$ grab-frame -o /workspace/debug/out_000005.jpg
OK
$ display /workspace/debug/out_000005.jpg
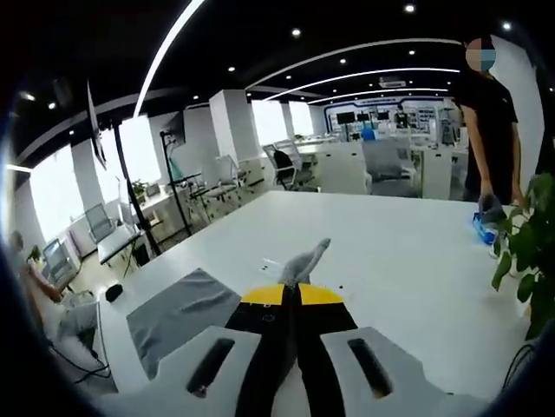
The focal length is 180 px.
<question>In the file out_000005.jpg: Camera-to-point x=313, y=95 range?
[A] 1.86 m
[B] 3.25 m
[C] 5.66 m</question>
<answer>[C] 5.66 m</answer>
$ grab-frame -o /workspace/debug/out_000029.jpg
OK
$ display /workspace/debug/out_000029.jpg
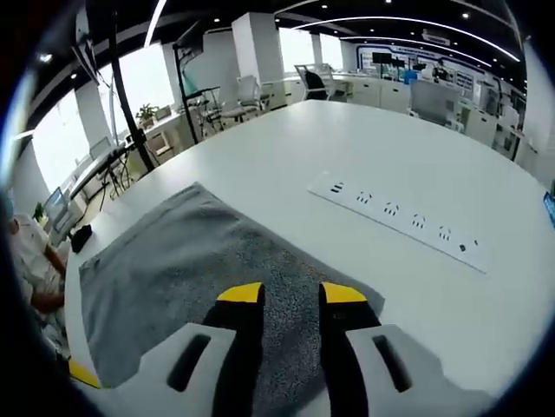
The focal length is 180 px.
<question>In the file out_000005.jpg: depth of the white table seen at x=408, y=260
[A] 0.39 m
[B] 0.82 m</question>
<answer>[A] 0.39 m</answer>
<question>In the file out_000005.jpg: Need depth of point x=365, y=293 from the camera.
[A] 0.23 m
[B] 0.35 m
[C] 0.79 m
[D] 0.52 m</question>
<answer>[B] 0.35 m</answer>
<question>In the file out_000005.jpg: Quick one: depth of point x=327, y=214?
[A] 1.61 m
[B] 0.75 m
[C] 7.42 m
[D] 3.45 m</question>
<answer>[B] 0.75 m</answer>
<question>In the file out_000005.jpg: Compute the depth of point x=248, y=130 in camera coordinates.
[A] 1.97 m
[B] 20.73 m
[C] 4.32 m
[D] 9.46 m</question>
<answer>[C] 4.32 m</answer>
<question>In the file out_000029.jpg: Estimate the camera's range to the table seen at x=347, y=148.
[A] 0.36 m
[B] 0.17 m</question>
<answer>[A] 0.36 m</answer>
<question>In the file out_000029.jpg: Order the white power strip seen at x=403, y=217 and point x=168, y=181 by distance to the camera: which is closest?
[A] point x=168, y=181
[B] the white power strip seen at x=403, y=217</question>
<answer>[B] the white power strip seen at x=403, y=217</answer>
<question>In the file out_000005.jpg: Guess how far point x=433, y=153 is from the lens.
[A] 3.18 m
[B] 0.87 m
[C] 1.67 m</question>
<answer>[C] 1.67 m</answer>
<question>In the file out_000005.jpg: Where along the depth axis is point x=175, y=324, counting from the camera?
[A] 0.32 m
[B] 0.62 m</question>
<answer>[A] 0.32 m</answer>
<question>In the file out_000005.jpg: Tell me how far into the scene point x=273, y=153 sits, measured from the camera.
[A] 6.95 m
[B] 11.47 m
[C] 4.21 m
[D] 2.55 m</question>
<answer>[D] 2.55 m</answer>
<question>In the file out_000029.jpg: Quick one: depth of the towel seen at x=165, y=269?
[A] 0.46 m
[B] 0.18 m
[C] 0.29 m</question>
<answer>[B] 0.18 m</answer>
